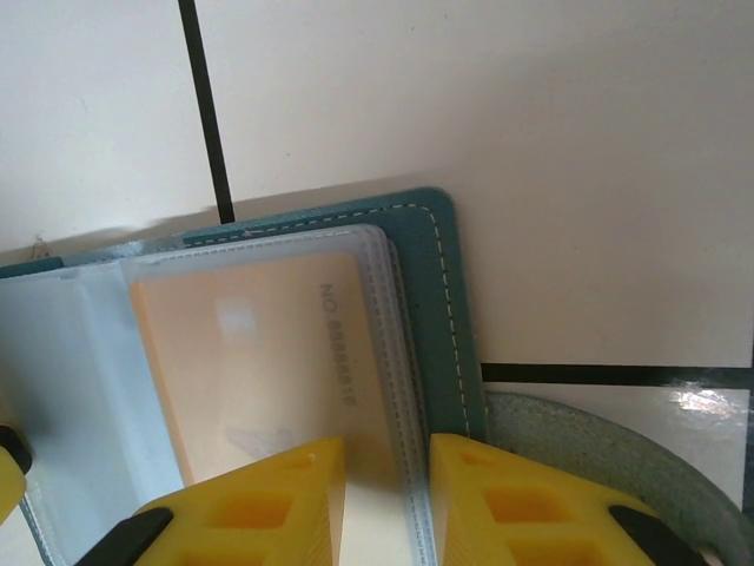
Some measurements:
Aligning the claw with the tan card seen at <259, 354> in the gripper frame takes 2.6 cm left and 1.7 cm up.
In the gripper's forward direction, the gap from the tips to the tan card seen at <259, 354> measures 1.3 cm.
